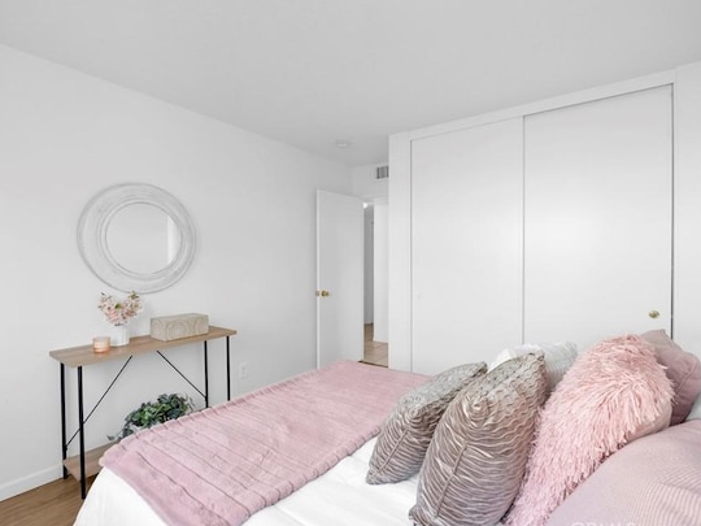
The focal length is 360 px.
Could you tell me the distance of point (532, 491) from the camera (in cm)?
88

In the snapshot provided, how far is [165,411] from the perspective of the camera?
96.9 inches

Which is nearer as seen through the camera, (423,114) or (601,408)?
(601,408)

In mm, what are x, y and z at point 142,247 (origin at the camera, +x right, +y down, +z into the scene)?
(-1503, -112, 2591)

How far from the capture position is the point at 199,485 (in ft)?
3.76

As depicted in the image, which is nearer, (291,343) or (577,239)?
(577,239)

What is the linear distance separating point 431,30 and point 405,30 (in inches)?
5.4

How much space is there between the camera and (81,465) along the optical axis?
2.03m

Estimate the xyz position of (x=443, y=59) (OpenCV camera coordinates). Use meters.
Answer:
(0.55, -1.22, 2.18)

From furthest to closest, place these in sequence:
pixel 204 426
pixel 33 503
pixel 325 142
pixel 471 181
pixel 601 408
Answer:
1. pixel 325 142
2. pixel 471 181
3. pixel 33 503
4. pixel 204 426
5. pixel 601 408

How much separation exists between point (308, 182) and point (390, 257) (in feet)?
4.24

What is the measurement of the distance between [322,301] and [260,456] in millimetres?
2739

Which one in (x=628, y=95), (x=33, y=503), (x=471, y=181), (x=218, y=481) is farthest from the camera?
(x=471, y=181)

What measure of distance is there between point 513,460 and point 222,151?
3.11 m

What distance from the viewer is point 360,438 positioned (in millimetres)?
1450

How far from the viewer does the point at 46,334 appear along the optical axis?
216 centimetres

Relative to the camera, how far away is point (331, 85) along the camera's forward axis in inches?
97.6

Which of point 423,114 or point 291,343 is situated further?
point 291,343

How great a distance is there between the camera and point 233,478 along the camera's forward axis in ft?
3.89

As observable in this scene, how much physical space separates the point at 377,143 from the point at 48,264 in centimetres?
290

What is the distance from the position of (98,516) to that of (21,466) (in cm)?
137

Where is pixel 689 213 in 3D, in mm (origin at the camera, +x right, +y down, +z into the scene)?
(2133, -310, 2301)

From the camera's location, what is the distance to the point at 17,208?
205cm
